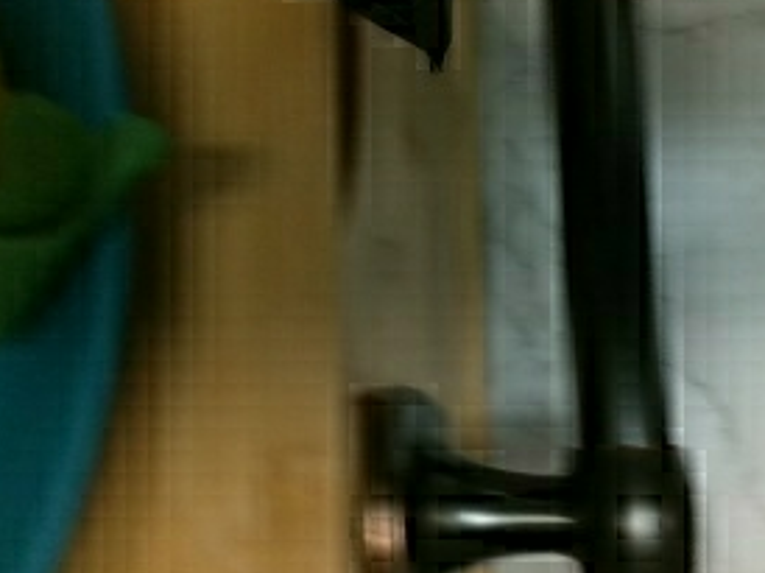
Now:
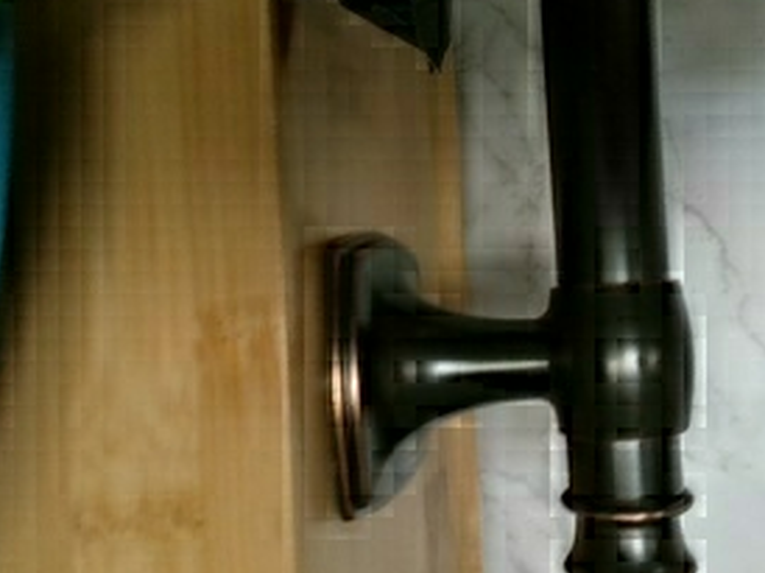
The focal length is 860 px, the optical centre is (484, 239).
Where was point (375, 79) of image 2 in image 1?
[414, 251]
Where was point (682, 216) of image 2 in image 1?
[689, 387]
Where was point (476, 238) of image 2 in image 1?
[498, 396]
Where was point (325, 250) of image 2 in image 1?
[366, 406]
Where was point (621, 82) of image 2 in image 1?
[635, 267]
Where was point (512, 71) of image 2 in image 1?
[533, 246]
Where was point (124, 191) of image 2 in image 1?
[199, 346]
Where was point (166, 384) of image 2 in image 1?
[218, 524]
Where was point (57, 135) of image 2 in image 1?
[146, 294]
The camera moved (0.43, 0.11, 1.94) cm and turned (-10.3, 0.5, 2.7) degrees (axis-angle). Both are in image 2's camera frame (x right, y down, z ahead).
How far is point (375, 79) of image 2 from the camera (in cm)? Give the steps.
In image 1: (414, 251)
Lens distortion: small
Without the rotation = (414, 251) rotated by (10.3, -0.5, -2.7) degrees = (402, 99)
Parallax in x = 402 − 375 = 27 px
Pixels from centre = 402 − 484 = -82 px
Depth = (focal length × move right − pixels from centre × move ahead) ÷ parallax = (860 × 0.43 − (-82) × 1.94) ÷ 27 = (369.8 − (-159.08)) ÷ 27 = 528.88 ÷ 27 = 19.6 cm
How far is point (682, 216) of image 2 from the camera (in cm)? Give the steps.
In image 1: (689, 387)
Lens distortion: small
Without the rotation = (689, 387) rotated by (10.3, -0.5, -2.7) degrees = (681, 221)
Parallax in y = 221 − 216 = 5 px, too small to triangulate
Depth ≈ 24.3 cm
